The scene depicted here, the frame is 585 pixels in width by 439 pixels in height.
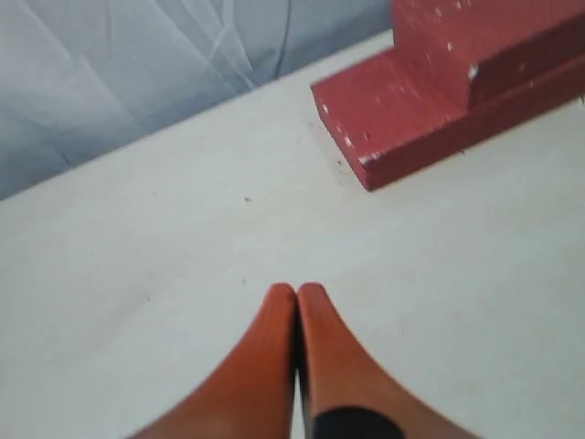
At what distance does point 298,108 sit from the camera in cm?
50.5

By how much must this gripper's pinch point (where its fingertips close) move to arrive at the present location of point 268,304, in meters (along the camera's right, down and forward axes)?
(-0.007, -0.008, -0.017)

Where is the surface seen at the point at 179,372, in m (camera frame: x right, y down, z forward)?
(-0.090, 0.141, 0.367)

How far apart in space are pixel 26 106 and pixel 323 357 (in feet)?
1.76

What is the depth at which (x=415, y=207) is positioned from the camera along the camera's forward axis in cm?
39.4

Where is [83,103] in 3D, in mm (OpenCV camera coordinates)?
(-240, -110, 525)

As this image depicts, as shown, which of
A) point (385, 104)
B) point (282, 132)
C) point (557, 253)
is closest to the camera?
point (557, 253)

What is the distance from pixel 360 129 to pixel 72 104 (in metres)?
0.34

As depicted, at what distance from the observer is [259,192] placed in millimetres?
451

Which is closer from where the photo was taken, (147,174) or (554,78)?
(554,78)

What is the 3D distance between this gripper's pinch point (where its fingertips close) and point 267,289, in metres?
0.27

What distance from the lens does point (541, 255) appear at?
1.125ft

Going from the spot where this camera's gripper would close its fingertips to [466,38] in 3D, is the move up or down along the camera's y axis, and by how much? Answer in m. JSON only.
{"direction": "up", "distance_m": 0.155}

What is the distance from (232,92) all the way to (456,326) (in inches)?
15.47

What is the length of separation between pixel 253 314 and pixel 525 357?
7.99 inches

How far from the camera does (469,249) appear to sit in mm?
360

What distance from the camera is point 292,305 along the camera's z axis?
3.99 inches

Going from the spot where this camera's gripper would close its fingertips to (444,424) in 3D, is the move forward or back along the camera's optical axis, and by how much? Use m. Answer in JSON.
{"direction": "back", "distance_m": 0.060}

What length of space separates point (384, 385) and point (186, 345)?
1.107ft

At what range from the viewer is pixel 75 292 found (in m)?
0.44

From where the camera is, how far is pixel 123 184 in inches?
20.10

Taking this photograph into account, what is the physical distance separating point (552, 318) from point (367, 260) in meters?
0.14

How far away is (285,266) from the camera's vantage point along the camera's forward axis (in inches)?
15.55

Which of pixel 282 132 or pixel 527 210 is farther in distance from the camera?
pixel 282 132

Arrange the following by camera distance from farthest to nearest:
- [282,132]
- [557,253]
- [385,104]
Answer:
[282,132]
[385,104]
[557,253]

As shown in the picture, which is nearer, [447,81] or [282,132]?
[447,81]

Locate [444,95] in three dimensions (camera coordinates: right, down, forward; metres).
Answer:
(0.133, -0.090, 0.392)
